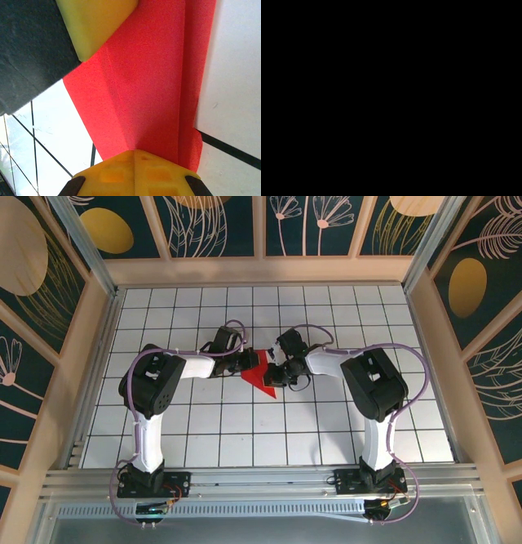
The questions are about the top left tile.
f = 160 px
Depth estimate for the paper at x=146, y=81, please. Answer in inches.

3.0 in

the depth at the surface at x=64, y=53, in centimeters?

5.2 cm

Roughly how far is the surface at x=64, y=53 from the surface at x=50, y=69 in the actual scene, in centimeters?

0.7 cm

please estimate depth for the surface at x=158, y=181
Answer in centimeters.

6.0 cm

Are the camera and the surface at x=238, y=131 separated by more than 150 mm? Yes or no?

no

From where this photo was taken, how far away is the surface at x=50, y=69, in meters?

0.053 m

